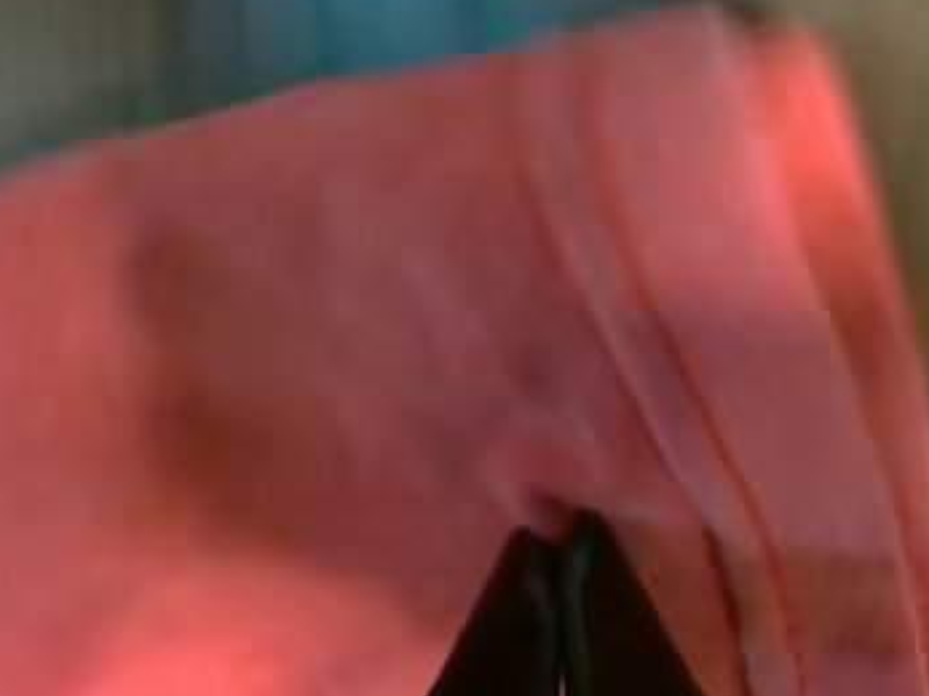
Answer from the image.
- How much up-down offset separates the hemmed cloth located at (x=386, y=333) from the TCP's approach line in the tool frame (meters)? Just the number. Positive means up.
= 0.026
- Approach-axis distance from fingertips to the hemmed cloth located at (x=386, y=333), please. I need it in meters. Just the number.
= 0.011
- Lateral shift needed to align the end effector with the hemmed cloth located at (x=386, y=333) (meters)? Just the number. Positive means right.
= -0.019
